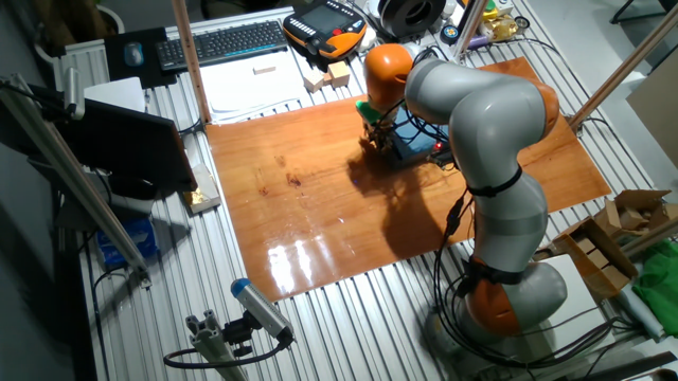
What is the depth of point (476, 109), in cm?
84.1
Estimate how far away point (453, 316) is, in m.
1.185
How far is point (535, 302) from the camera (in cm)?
95.3
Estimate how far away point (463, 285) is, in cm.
100.8
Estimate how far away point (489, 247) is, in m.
0.945
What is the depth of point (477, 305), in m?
0.966
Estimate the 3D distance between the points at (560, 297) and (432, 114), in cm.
45.9
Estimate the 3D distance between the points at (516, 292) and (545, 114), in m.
0.345
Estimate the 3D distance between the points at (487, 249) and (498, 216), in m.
0.077
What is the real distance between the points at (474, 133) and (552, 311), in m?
0.418
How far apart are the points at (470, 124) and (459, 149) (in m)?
0.054
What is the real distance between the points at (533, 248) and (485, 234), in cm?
9.1
